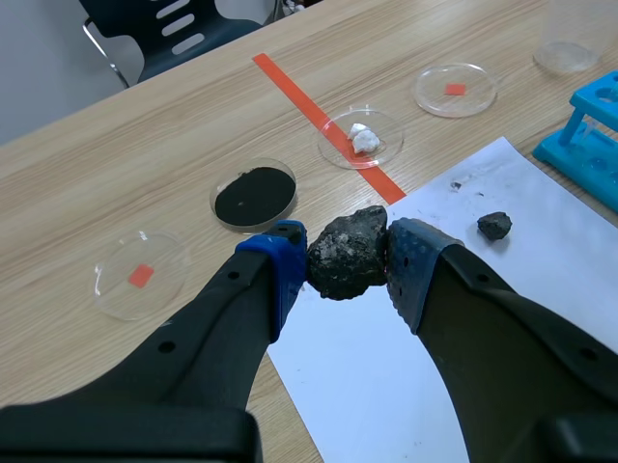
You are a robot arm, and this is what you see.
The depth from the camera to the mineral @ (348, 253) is 12.9 centimeters.
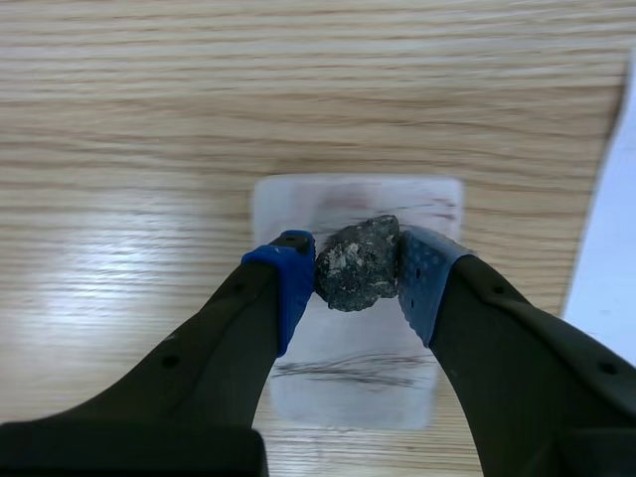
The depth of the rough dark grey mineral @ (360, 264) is 13.1 centimeters.
